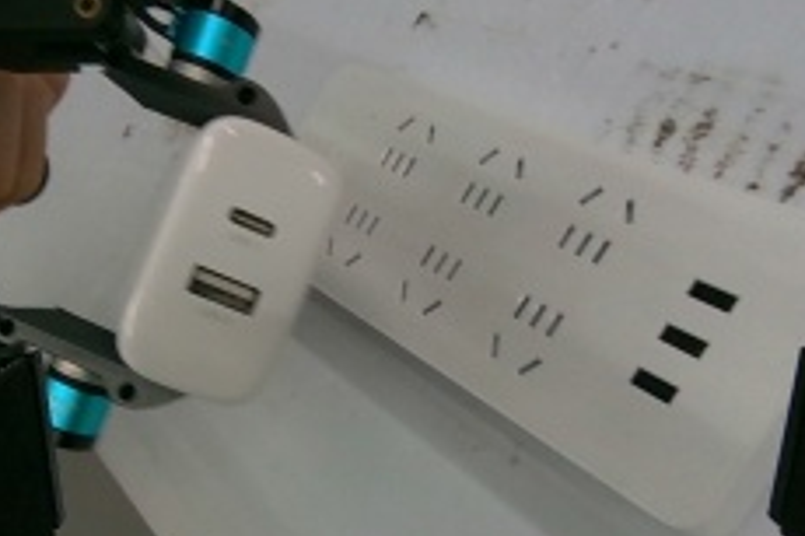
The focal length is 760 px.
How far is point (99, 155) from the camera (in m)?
0.474
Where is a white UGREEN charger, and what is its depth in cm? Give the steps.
Position in the image: (215, 299)
Edges: (179, 387), (282, 138)
Size in pixels = √((282 - 179)² + (387 - 138)²) = 269 px
Physical size ≈ 4.5 cm
Depth = focal length · physical size / size in pixels = 760 · 4.5 / 269 = 12.7 cm
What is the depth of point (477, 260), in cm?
24.7
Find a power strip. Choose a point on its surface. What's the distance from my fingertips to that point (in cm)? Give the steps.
Where the fingertips would meet: at (391, 376), depth ≈ 11.2 cm
Power strip: at (617, 292), depth ≈ 21.4 cm
Forward = object depth - fingertip depth = 21.4 - 11.2 = 10.2 cm
Right of the fingertips ≈ 7.2 cm
Down from the fingertips ≈ -1.8 cm
Distance = √(forward² + right² + down²) = √(10.2² + 7.2² + (-1.8)²) = 12.6 cm
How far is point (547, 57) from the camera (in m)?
0.293
